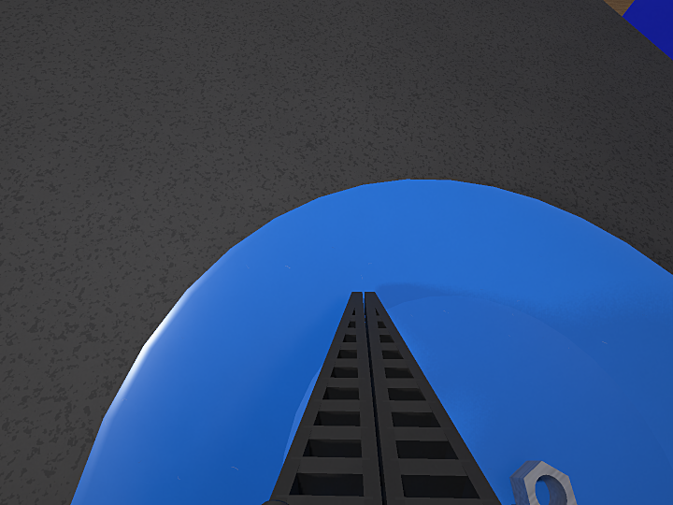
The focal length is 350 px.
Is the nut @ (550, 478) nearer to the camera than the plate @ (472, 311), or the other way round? the nut
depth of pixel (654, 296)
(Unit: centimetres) 15.2cm
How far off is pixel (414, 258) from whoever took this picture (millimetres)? 153mm
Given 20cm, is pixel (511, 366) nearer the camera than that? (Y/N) Y
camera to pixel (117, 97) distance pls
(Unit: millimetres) 191mm
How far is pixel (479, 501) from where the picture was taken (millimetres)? 61mm
